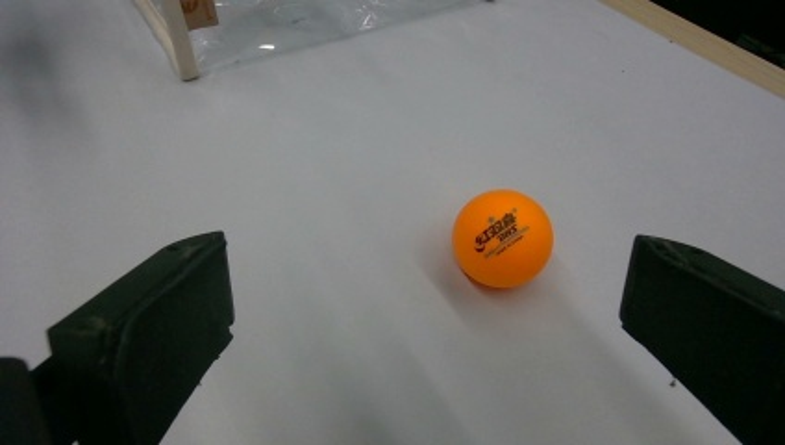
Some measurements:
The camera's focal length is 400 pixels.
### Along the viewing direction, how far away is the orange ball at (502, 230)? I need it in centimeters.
15

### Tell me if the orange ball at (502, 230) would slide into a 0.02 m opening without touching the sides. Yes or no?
no

